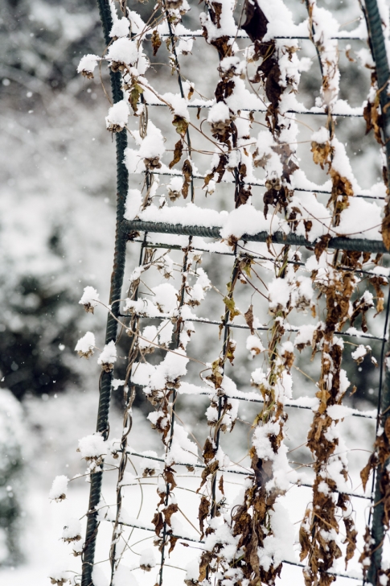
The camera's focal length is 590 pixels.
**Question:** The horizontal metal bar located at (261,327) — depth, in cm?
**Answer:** 106.5 cm

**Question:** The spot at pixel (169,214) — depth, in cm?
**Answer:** 110.8 cm

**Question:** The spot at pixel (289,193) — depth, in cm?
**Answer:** 98.7 cm

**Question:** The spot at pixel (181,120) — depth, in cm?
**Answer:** 101.8 cm

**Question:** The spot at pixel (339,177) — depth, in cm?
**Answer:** 92.7 cm

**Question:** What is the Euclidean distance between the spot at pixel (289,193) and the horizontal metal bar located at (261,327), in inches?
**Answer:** 9.7 in

